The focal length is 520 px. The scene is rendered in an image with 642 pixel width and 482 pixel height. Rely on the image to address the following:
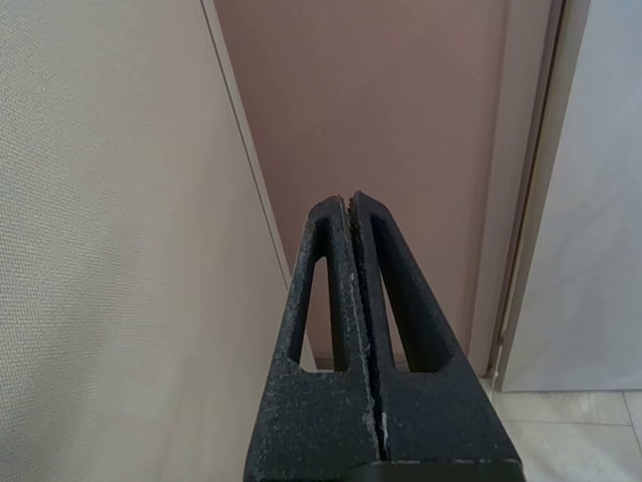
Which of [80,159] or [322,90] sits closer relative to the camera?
[80,159]

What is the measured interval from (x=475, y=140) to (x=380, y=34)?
0.16 m

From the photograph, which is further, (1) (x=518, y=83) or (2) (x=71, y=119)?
(1) (x=518, y=83)

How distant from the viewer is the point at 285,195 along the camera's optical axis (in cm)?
64.8

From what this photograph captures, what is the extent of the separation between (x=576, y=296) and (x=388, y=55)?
363 millimetres

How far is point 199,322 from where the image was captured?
0.38 meters

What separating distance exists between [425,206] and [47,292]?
48.3cm

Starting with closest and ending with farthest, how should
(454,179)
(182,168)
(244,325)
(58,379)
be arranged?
(58,379) < (182,168) < (244,325) < (454,179)

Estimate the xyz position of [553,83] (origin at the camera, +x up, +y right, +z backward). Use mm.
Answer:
(142, 209, -472)

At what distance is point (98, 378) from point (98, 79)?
0.15 metres

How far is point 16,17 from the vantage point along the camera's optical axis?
0.691 feet

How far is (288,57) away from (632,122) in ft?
1.06

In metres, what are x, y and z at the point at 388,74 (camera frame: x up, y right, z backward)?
(0.168, 0.067, -0.522)

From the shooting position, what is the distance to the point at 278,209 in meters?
0.67

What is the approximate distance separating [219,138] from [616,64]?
0.33 m

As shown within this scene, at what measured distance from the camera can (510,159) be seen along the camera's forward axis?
0.57m

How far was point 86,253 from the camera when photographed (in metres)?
0.25

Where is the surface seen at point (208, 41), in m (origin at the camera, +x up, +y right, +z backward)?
(0.161, -0.091, -0.412)

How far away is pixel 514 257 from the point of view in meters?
0.65

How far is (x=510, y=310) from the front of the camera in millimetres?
693

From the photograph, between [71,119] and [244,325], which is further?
[244,325]

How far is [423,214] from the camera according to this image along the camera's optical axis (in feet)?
2.12

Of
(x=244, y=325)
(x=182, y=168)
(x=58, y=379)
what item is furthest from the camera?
(x=244, y=325)
